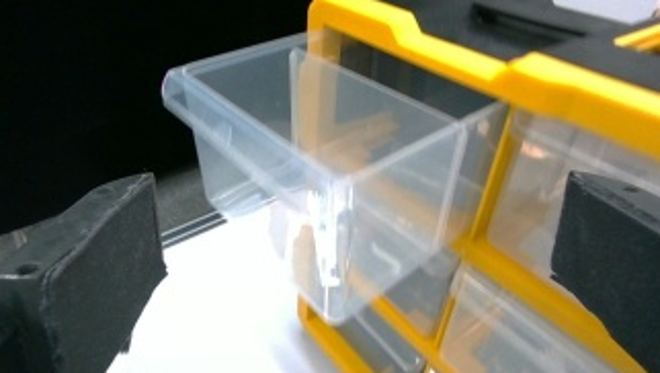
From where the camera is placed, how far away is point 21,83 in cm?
107.6

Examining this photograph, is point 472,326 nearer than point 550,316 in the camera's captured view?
No

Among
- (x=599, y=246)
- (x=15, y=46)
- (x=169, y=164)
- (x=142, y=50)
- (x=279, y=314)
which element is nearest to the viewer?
(x=599, y=246)

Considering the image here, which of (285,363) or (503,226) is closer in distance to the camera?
(503,226)

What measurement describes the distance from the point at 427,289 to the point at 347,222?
0.479 feet

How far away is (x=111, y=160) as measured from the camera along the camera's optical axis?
1.36 m

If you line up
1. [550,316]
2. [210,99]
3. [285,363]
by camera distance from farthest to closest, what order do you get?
[285,363] → [550,316] → [210,99]

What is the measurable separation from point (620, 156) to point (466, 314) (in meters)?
0.13

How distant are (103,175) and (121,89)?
293mm

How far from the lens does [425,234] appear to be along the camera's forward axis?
0.21 meters

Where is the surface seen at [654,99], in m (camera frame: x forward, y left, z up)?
(0.156, -0.113, 0.030)

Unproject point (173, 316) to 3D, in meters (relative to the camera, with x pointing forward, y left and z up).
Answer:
(0.443, 0.156, -0.129)

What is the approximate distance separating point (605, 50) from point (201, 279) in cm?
41.9

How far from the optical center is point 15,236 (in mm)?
1278

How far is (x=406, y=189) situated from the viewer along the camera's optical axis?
0.17 meters

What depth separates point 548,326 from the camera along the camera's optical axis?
22.2 cm

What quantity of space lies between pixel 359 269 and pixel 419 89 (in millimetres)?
109

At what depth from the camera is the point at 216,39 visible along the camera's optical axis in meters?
1.35

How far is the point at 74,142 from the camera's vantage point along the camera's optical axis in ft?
4.11

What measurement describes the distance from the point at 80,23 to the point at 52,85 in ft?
0.59

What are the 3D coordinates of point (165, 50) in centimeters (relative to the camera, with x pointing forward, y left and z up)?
(126.7, 48.3, 39.9)

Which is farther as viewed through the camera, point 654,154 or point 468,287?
point 468,287

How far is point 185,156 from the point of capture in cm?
153.2
